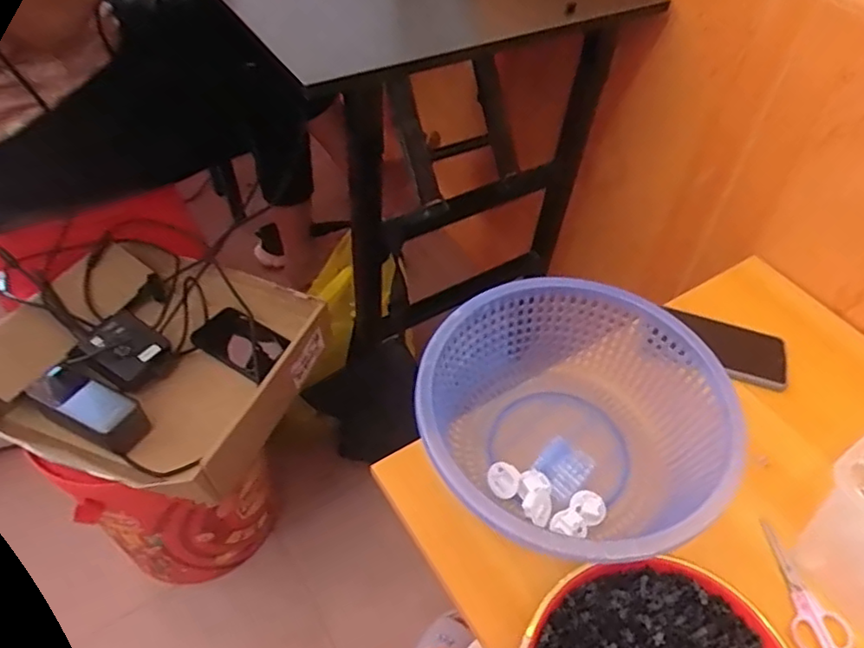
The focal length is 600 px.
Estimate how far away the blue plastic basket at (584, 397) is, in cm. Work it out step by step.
Endpoints: (416, 422), (746, 422)
True size ≈ 30.6 cm
Size in pixels = 746 − 416 = 330 px
Depth = focal length × true size ÷ size in pixels = 600 × 30.6 ÷ 330 = 55.6 cm
